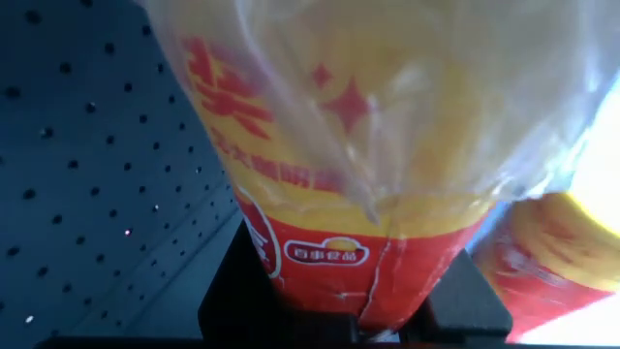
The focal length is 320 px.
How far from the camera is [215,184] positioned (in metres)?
0.304

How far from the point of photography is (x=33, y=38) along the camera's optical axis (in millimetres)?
139

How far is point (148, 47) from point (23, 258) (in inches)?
5.55

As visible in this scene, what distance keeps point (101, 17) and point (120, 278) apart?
0.192 metres

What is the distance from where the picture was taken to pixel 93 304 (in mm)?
238

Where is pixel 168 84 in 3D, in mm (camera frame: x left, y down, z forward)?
(94, -63, 209)

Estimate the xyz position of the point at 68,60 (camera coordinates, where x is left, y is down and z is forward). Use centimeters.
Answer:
(11.9, -5.9, 15.4)

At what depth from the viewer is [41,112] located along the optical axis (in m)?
0.155

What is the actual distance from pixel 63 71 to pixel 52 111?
0.068 ft

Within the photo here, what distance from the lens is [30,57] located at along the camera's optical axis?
0.141m

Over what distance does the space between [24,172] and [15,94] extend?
0.133 ft

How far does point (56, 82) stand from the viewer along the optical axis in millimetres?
154

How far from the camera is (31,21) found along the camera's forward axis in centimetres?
13.5

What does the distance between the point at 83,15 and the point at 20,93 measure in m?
0.047

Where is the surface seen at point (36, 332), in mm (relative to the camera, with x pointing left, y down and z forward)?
(180, 100, 206)

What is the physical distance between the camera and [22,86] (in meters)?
0.143

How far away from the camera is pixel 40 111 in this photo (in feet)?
0.505
